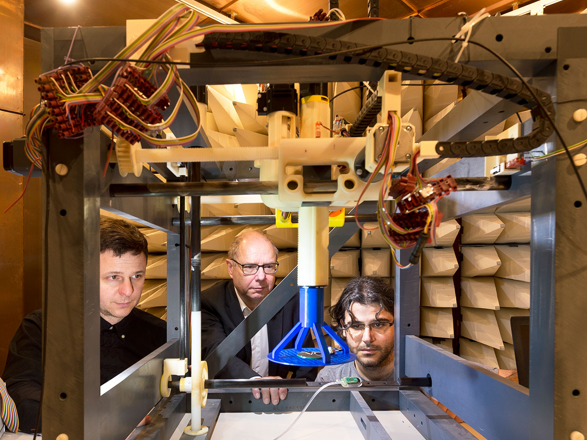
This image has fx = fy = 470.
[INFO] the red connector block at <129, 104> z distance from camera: 28 in
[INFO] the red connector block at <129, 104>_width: 4 in
